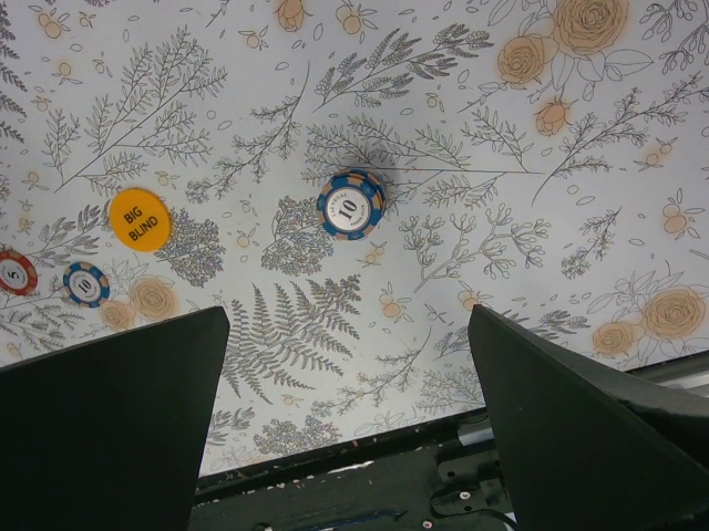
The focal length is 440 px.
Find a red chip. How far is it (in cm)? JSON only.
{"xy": [18, 273], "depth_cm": 36.0}
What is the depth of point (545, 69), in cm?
25.7
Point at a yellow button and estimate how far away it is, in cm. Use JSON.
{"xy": [139, 216], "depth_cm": 32.7}
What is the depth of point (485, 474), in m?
0.352
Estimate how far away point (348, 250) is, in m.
0.315
